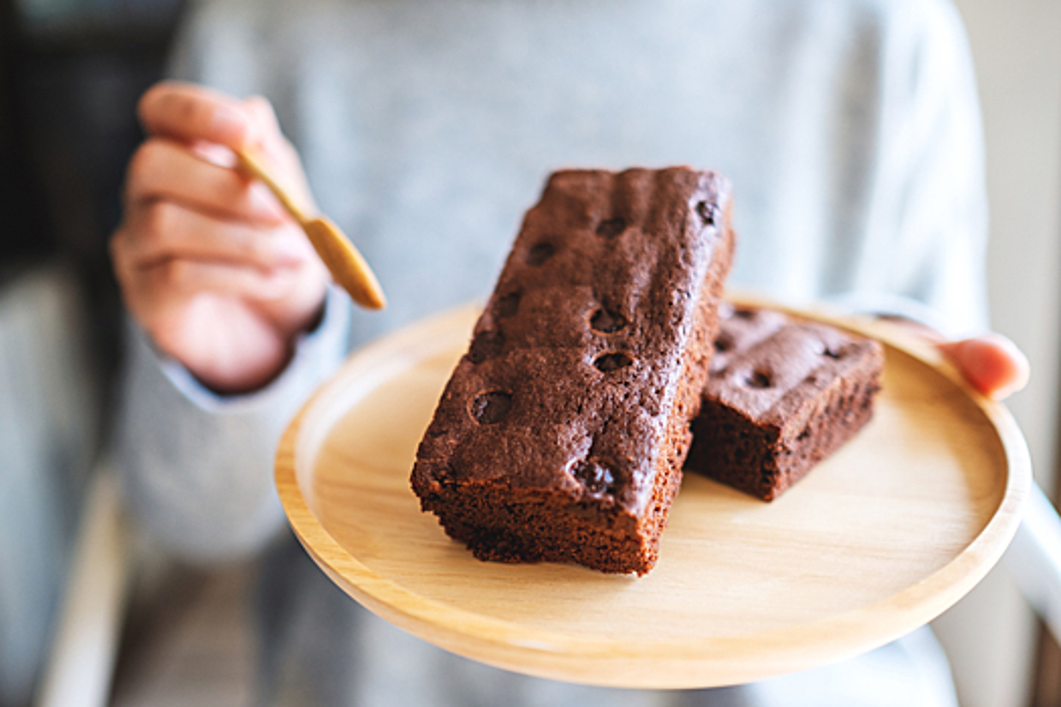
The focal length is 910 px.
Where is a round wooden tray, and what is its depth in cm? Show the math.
Location: (708, 556)
Edge pixels: (290, 520), (1005, 538)
Span in pixels = √((1005 - 290)² + (538 - 520)²) = 715 px
Actual span ≈ 20.9 cm
Depth = focal length × actual span / span in pixels = 910 × 20.9 / 715 = 26.6 cm
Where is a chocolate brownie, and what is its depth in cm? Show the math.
Location: (583, 374)
Edge pixels: (506, 560), (671, 168)
Span in pixels = √((671 - 506)² + (560 - 168)²) = 425 px
Actual span ≈ 13.0 cm
Depth = focal length × actual span / span in pixels = 910 × 13.0 / 425 = 27.8 cm
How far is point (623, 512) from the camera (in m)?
0.247
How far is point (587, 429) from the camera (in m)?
0.263
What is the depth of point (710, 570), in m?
0.262
